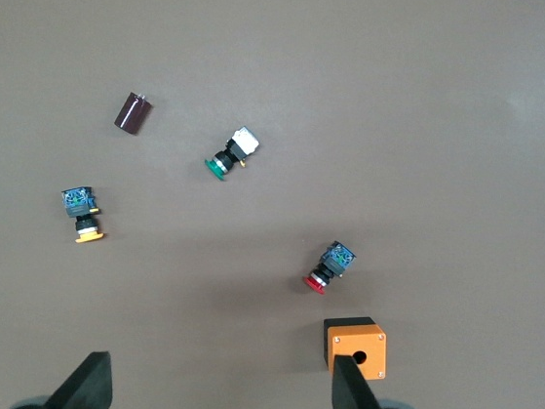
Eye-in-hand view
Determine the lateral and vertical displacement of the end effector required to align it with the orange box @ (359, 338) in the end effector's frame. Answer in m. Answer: Go 0.170 m to the right and 0.144 m down.
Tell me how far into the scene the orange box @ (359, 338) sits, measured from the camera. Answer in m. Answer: The camera is 0.538 m from the orange box.
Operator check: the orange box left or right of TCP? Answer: From what I can see, right.
